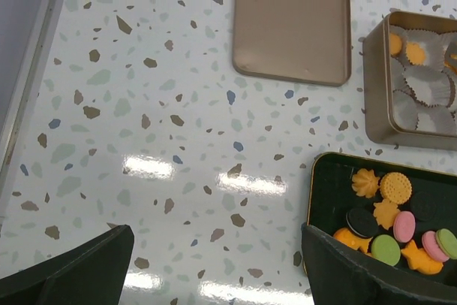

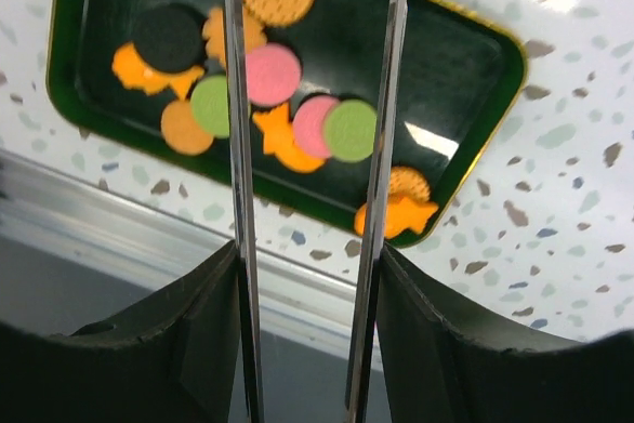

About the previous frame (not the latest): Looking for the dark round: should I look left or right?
Right
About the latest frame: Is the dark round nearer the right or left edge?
Left
